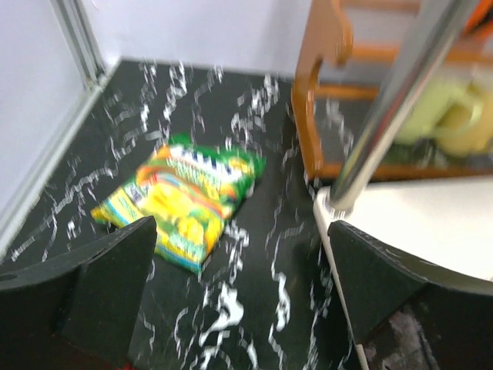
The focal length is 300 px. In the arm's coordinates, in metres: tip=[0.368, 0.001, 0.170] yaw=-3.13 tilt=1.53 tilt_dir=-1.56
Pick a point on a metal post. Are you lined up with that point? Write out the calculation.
Metal post: pixel (442, 18)
Where the gripper would land if lowered straight down: (235, 319)
Offset right in the image ≈ 0.096 m
Offset up in the image ≈ 0.084 m
Image right, in the arm's axes = (cos(yaw), sin(yaw)) = (cos(-3.13), sin(-3.13)) = (-1.000, -0.012)
Image up, in the arm's axes = (-sin(yaw), cos(yaw)) = (0.012, -1.000)
Move = offset right * image right + offset up * image up = 0.096 * (-1.000, -0.012) + 0.084 * (0.012, -1.000) = (-0.095, -0.085) m
Goal = tip + move = (0.368, 0.001) + (-0.095, -0.085) = (0.273, -0.084) m
Distance to move = sqrt((-0.095)^2 + (-0.085)^2) = 0.127 m
Lined up (within 0.02 m)? 0.127 >= 0.02, so no
